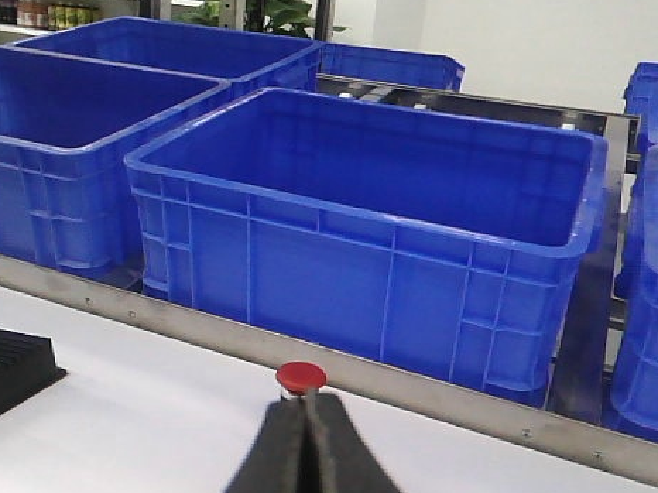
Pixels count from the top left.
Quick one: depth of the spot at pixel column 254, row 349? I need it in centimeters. 68.6 cm, roughly.
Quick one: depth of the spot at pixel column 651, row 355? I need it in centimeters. 55.3 cm, roughly.
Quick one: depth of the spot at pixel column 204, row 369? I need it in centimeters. 66.4 cm, roughly.
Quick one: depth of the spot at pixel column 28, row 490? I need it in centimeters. 48.2 cm, roughly.
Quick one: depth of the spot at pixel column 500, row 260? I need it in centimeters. 56.0 cm, roughly.
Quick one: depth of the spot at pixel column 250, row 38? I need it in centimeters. 122.3 cm, roughly.
